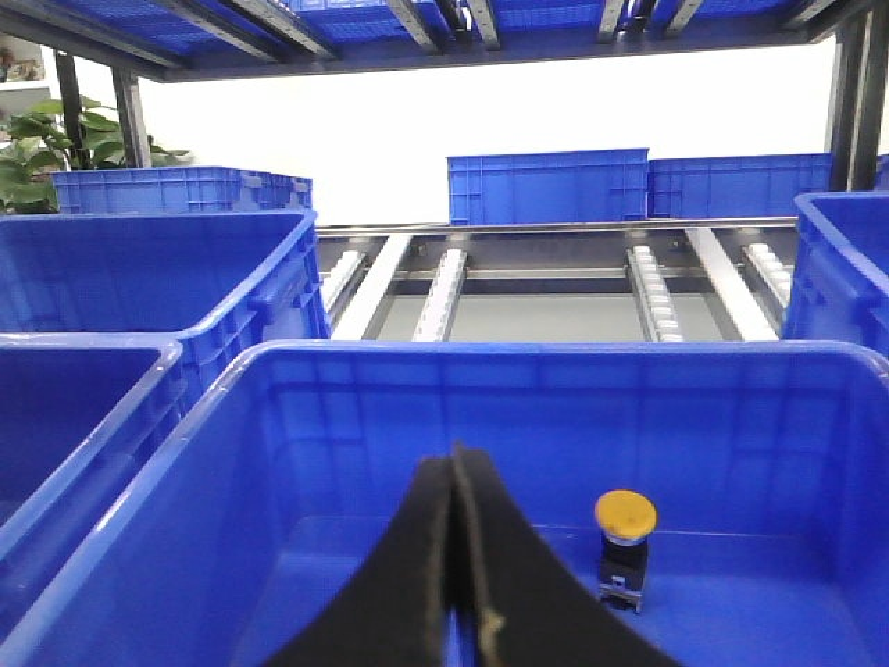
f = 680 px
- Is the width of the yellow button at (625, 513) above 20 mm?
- Yes
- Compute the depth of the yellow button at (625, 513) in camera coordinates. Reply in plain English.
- That's 427 mm.
